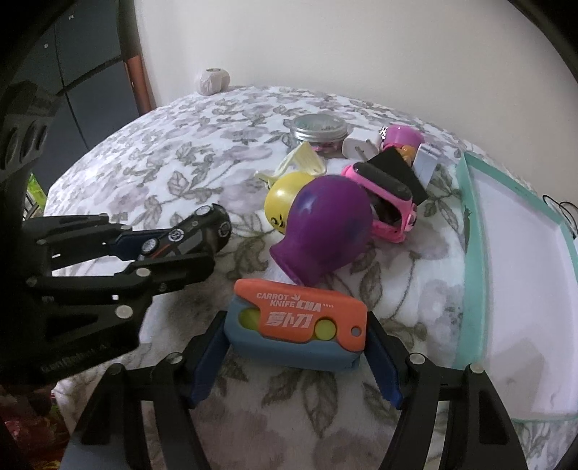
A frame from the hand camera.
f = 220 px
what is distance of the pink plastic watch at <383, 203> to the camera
0.145 meters.
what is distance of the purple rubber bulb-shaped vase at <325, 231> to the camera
0.116 meters.
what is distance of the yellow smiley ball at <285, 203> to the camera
0.139 meters.
